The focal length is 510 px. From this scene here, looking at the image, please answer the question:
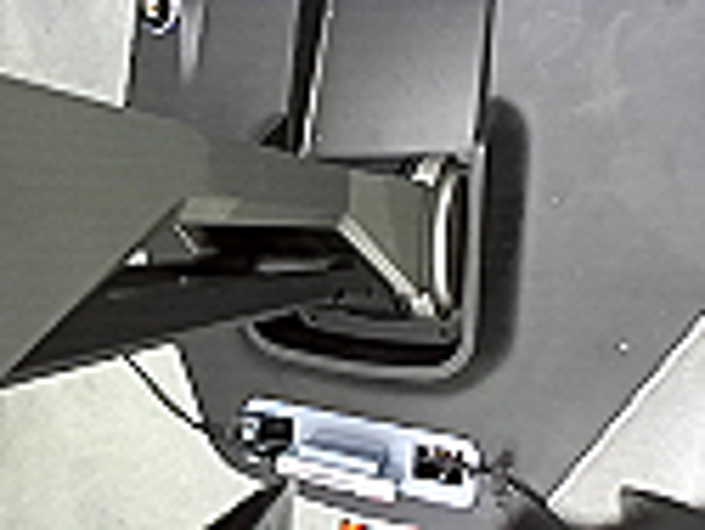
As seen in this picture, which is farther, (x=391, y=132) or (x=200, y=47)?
(x=200, y=47)

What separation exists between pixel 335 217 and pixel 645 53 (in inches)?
10.48

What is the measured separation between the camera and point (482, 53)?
431 millimetres

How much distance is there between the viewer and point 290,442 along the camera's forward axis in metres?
0.450

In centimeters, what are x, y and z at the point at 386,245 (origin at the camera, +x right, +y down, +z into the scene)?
(2.0, -1.1, 28.9)

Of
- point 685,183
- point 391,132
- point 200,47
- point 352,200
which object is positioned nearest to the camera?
point 352,200

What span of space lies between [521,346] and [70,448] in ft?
3.718

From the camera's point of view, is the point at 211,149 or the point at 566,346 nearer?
the point at 211,149

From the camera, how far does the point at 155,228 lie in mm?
169

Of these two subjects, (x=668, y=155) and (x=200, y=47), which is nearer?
(x=668, y=155)

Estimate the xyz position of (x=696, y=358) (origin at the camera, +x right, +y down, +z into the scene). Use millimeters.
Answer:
(400, 109, 566)

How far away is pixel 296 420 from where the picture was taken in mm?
459

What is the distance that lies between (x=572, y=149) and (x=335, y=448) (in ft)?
1.004

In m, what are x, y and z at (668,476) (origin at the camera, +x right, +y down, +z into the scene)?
(0.377, 0.253, 0.583)

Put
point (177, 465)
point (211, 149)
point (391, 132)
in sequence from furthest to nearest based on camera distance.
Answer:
point (177, 465) → point (391, 132) → point (211, 149)

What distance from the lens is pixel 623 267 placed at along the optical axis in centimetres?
34.2

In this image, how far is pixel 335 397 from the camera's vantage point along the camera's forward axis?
0.446 metres

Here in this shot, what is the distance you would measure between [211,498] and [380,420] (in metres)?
0.703

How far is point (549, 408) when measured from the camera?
35.6 cm

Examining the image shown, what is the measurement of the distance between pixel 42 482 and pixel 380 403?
113.5 cm

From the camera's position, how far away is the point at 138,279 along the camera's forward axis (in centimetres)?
22.5

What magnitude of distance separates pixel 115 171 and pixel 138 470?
107.5 cm

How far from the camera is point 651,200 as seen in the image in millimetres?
339
